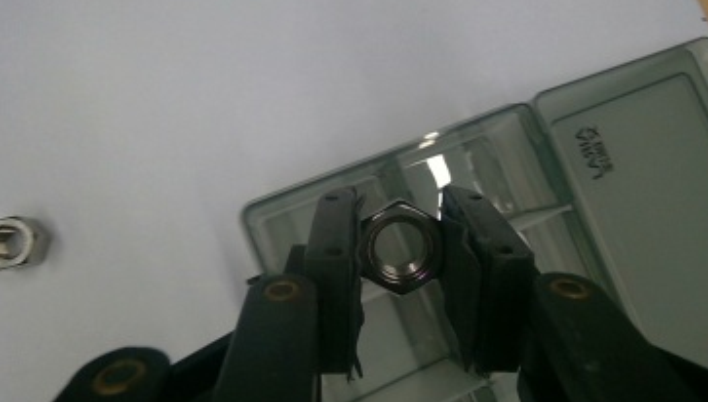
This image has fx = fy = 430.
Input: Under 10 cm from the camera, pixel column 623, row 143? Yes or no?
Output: no
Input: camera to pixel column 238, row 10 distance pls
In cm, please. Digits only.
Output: 21.2
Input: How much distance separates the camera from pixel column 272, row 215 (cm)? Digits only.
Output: 20.2
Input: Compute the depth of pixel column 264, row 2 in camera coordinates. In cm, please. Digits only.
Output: 21.4
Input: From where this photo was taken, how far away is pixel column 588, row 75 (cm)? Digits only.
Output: 23.2
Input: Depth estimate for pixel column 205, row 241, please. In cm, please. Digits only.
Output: 19.8
